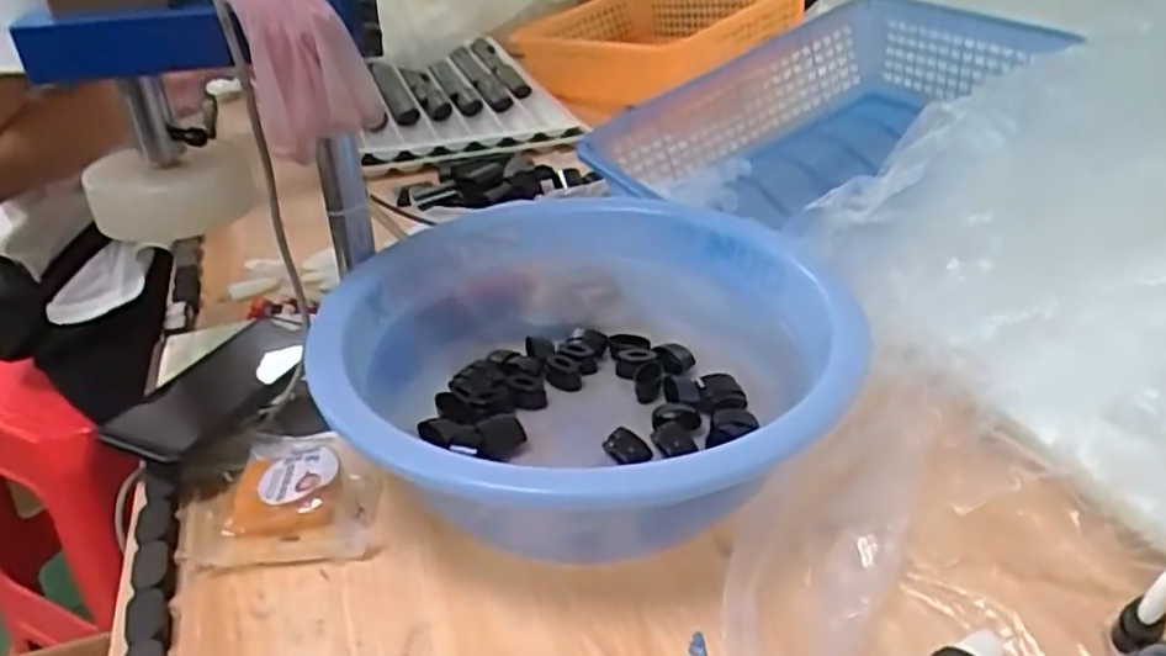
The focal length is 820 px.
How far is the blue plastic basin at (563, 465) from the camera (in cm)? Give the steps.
Opposite edges: (302, 357), (872, 357)
Actual size ≈ 38.2 cm
Size in pixels = 872 - 302 = 570 px
Depth = focal length · actual size / size in pixels = 820 · 38.2 / 570 = 55.0 cm
